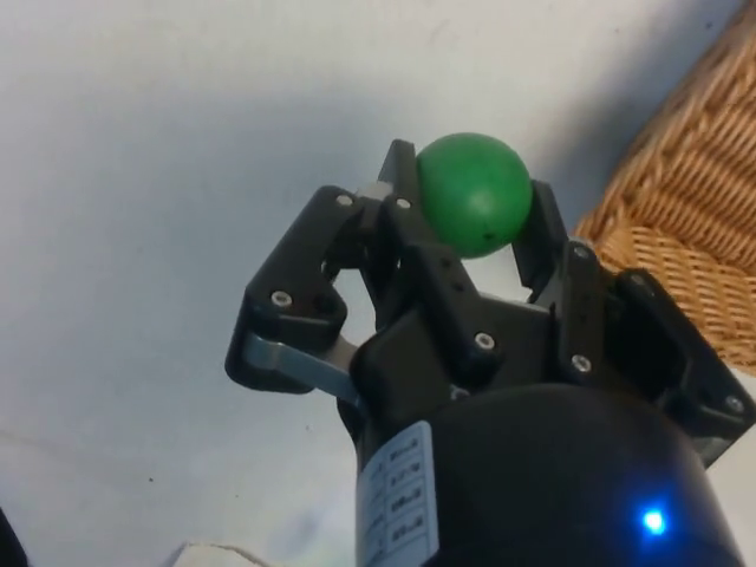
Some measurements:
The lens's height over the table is 32.8 centimeters.
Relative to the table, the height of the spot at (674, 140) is 6.3 centimeters.
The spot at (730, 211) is 1.5 centimeters above the table.
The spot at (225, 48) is 0.0 centimeters above the table.
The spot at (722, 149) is 1.5 centimeters above the table.
